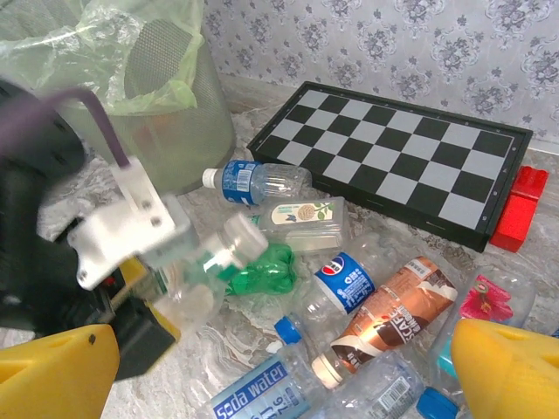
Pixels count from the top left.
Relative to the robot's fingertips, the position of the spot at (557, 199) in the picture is higher.
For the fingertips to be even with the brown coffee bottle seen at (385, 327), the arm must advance 182 mm.
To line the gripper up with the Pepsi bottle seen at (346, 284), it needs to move 69 mm to the right.
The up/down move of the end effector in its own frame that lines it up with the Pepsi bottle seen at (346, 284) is 153 mm down.
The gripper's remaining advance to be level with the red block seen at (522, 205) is 292 mm.
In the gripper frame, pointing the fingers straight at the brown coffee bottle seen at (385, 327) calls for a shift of 102 mm to the right and 174 mm down.
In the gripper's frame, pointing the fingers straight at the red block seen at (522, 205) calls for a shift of 286 mm to the right and 93 mm down.
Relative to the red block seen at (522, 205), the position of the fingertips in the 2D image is lower.
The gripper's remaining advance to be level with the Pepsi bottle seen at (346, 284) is 223 mm.
